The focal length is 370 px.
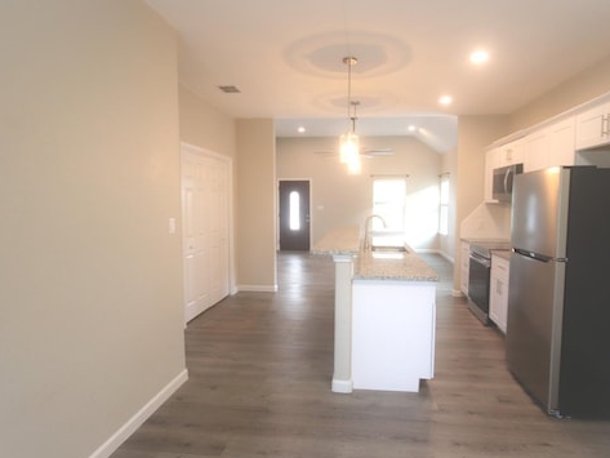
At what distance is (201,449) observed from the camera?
2.17 m

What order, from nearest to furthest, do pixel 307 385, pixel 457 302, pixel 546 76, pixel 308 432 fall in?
pixel 308 432 < pixel 307 385 < pixel 546 76 < pixel 457 302

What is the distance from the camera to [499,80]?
3.66m

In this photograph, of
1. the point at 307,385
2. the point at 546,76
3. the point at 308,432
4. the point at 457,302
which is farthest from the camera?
the point at 457,302

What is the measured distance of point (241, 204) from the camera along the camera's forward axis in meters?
5.75

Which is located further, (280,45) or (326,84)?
(326,84)

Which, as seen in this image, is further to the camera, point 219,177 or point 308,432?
point 219,177

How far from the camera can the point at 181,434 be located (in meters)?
2.32

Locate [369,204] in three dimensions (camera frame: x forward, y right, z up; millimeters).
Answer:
(9664, 1751, 649)

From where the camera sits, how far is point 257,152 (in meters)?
5.67

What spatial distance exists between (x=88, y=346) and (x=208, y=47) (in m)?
2.39

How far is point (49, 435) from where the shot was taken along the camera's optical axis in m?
1.77

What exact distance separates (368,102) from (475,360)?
321cm

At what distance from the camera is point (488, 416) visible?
2369 mm

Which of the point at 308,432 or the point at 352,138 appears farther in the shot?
the point at 352,138

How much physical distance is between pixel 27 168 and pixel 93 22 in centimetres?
90

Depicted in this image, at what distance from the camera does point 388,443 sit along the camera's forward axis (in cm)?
214

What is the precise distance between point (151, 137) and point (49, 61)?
0.80m

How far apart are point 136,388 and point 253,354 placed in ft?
4.08

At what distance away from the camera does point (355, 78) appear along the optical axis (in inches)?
144

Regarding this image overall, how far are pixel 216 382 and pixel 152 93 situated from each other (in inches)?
86.1

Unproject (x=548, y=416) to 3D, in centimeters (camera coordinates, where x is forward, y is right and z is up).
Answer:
(233, 165, -127)

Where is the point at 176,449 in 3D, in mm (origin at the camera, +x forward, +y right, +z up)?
(2183, -742, -1286)
